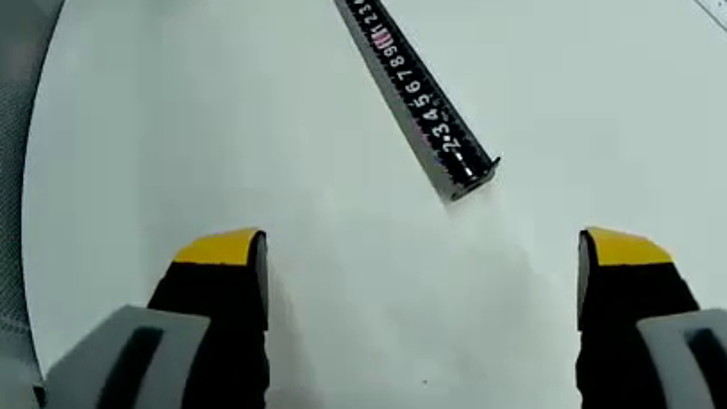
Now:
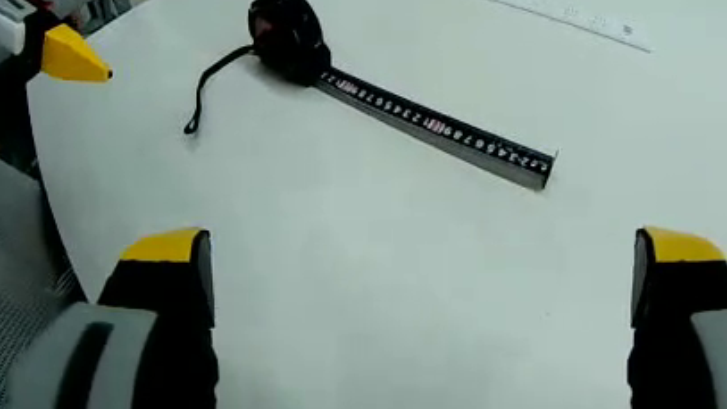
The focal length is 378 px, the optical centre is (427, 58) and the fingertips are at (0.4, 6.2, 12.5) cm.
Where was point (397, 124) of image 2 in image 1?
[347, 18]
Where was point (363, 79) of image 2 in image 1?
out of view
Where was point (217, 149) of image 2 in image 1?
out of view
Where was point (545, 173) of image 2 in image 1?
[471, 183]
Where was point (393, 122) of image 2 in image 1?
[345, 14]
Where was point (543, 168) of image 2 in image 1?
[470, 174]
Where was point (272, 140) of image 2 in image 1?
out of view
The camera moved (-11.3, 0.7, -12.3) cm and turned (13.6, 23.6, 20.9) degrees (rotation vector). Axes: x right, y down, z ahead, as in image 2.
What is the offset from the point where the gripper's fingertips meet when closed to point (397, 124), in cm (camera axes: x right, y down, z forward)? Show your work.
Same point in image 1: (347, 18)
Lens distortion: small
Without the rotation = (347, 18) rotated by (-13.6, -23.6, -20.9) degrees = (164, 180)
Disparity in x = 164 - 397 = -233 px
Pixels from centre = 164 - 427 = -263 px
Depth = (focal length · move right - pixels from centre · move ahead) / disparity = (378 · (-11.3) - (-263) · (-12.3)) / (-233) = (-4271.4 - 3234.9) / (-233) = -7506.3 / (-233) = 32.2 cm
Right of the camera = (x - centre x) · depth / focal length = (397 - 427) · 32.2 / 378 = -2.6 cm
Down from the camera = (y - centre y) · depth / focal length = (124 - 58) · 32.2 / 378 = 5.6 cm
From the fingertips = (right, down, depth) - fingertips = (-2.6, 5.6, 32.2) - (0.4, 6.2, 12.5) = (-3.0, -0.6, 19.7) cm
Between the fingers? no
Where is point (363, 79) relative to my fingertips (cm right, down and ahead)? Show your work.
Same point in image 1: out of view, so can't triangulate
Depth by eye ≈ 37.8 cm
Right of the camera = (x - centre x) · depth / focal length = (363 - 427) · 37.8 / 378 = -6.4 cm
Down from the camera = (y - centre y) · depth / focal length = (79 - 58) · 37.8 / 378 = 2.1 cm
From the fingertips = (right, down, depth) - fingertips = (-6.4, 2.1, 37.8) - (0.4, 6.2, 12.5) = (-6.8, -4.1, 25.3) cm
Between the fingers? no
